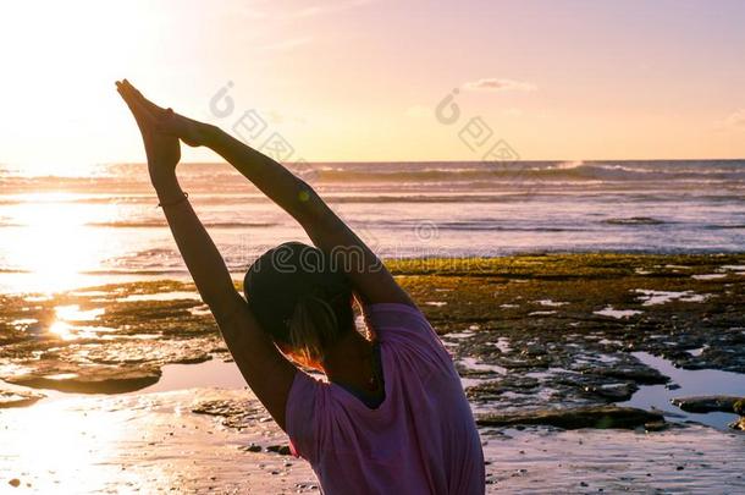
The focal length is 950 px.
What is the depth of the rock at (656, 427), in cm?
824.6
